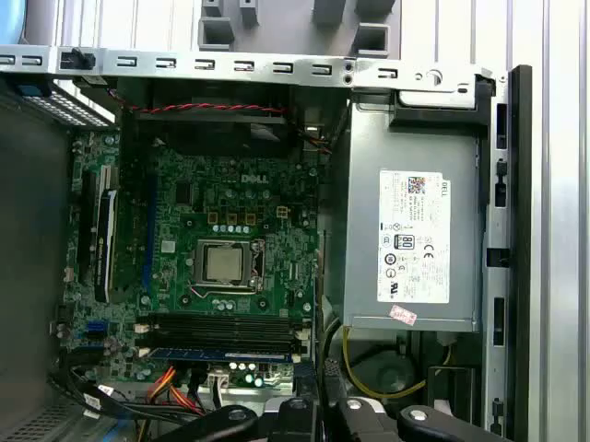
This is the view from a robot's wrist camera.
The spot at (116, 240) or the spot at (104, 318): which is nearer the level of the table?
spot at (104, 318)

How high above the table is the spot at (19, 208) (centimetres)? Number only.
5.4

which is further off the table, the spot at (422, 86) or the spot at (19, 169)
spot at (422, 86)

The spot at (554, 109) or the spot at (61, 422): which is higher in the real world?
spot at (61, 422)

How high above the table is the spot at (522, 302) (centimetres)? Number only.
16.9

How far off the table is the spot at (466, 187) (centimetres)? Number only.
15.4

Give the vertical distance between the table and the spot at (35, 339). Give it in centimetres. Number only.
2.3

